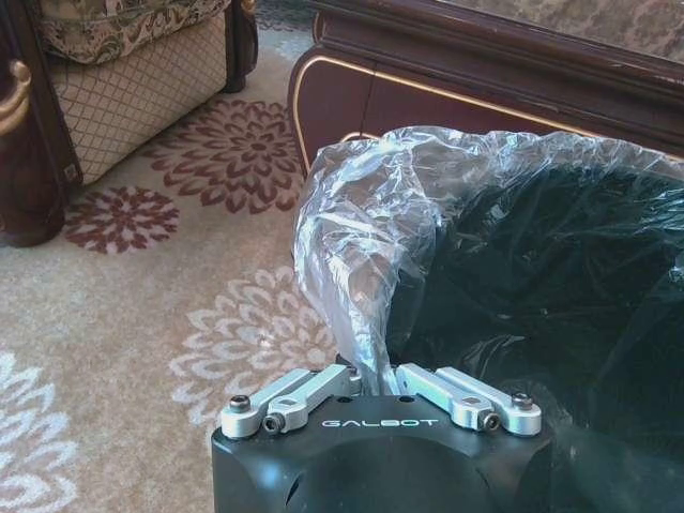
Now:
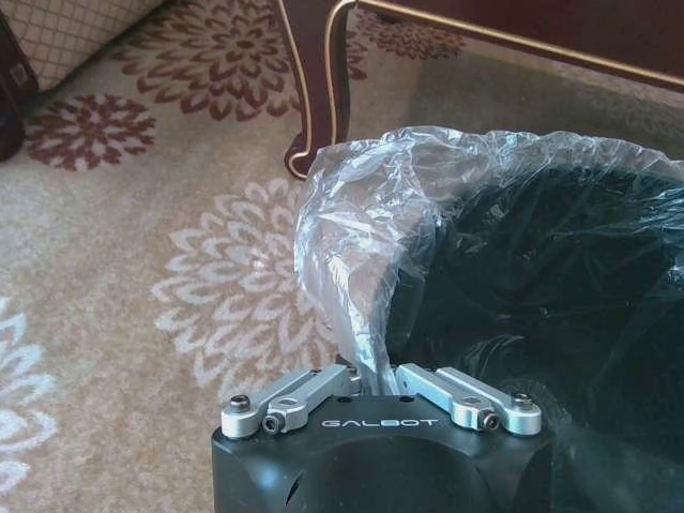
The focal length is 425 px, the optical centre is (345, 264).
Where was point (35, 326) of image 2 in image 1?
[63, 395]
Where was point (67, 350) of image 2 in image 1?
[91, 419]
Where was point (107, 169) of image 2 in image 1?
[134, 253]
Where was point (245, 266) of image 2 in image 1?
[254, 345]
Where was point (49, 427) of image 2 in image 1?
[70, 493]
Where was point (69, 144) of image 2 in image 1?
[102, 229]
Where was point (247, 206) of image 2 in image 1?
[257, 290]
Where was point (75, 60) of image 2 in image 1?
[115, 159]
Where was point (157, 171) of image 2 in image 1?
[178, 257]
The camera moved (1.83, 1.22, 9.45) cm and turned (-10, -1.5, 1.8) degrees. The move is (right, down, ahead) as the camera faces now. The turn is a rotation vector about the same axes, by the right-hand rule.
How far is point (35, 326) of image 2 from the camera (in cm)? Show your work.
In image 1: (63, 395)
Lens distortion: small
Corrected for the turn = (63, 395) rotated by (10, 1.5, -1.8) degrees = (92, 324)
Shift in x = 92 - 35 = 57 px
Pixels from centre = 92 - 345 = -253 px
Depth = (focal length * move right - pixels from centre * move ahead) / shift = (425 * 1.83 - (-253) * 9.45) / 57 = (777.75 - (-2390.85)) / 57 = 3168.6 / 57 = 55.6 cm
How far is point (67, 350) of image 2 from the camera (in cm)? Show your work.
In image 1: (91, 419)
Lens distortion: small
Corrected for the turn = (91, 419) rotated by (10, 1.5, -1.8) degrees = (121, 345)
Shift in x = 121 - 67 = 54 px
Pixels from centre = 121 - 345 = -224 px
Depth = (focal length * move right - pixels from centre * move ahead) / shift = (425 * 1.83 - (-224) * 9.45) / 54 = (777.75 - (-2116.8)) / 54 = 2894.55 / 54 = 53.6 cm
